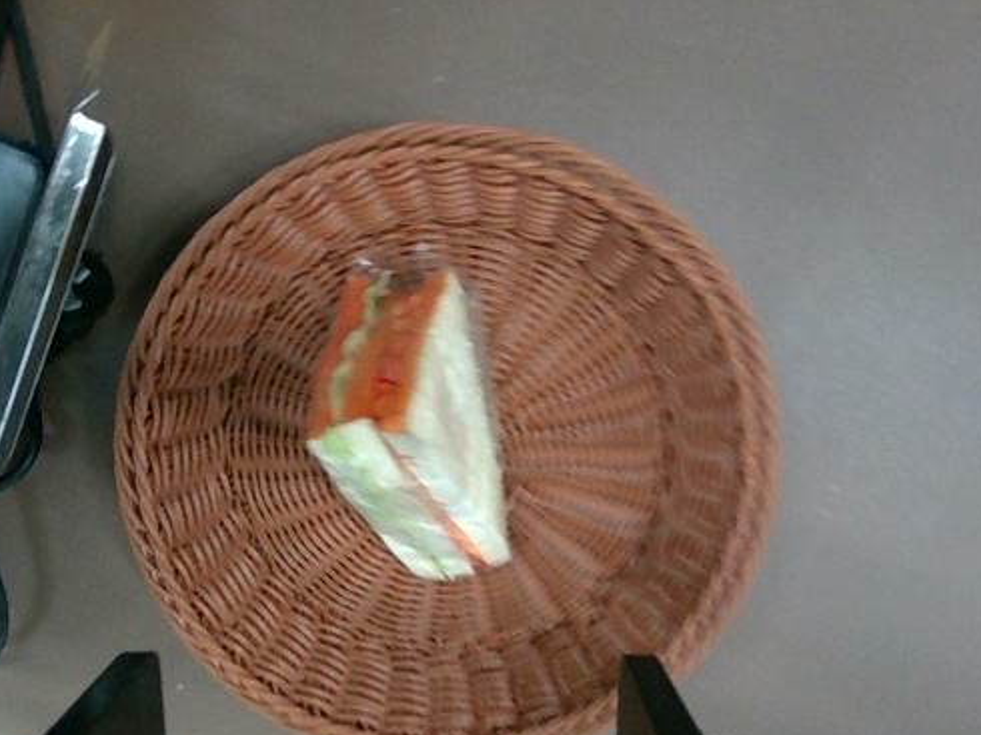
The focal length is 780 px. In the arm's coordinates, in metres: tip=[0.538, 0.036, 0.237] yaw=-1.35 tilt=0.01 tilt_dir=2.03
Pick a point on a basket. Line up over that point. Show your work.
Basket: pixel (649, 429)
Going straight down, the gripper lands at: (423, 499)
Error right in the image ~ 0.106 m
Error up in the image ~ 0.009 m
Image right, in the arm's axes = (cos(yaw), sin(yaw)) = (cos(-1.35), sin(-1.35)) = (0.219, -0.976)
Image up, in the arm's axes = (-sin(yaw), cos(yaw)) = (0.976, 0.219)
Move = error right * image right + error up * image up = 0.106 * (0.219, -0.976) + 0.009 * (0.976, 0.219) = (0.032, -0.101) m
Target = tip + move = (0.538, 0.036) + (0.032, -0.101) = (0.570, -0.065) m
Distance to move = sqrt(0.032**2 + (-0.101)**2) = 0.106 m
Lined up before the move (within 0.02 m)? 0.106 >= 0.02, so no
